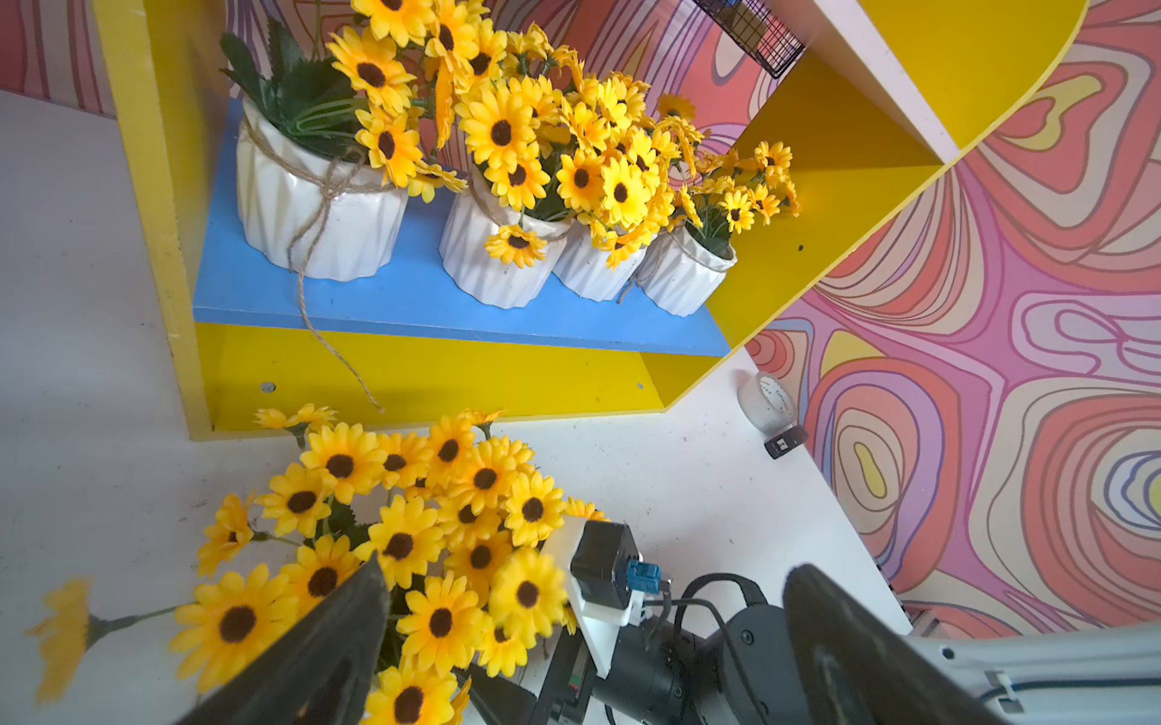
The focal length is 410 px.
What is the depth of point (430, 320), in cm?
28.8
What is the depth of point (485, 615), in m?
0.190
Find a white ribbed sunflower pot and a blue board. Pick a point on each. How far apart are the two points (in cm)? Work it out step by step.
White ribbed sunflower pot: at (683, 270), depth ≈ 43.4 cm
Blue board: at (409, 303), depth ≈ 28.6 cm
Difference across the image ≈ 23.6 cm
Depth difference = 43.4 - 28.6 = 14.8 cm
Total distance = √(difference across the image² + depth difference²) = √(23.6² + 14.8²) = 27.9 cm
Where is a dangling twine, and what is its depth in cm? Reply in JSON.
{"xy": [332, 187], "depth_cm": 21.9}
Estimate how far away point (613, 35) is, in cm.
55.4
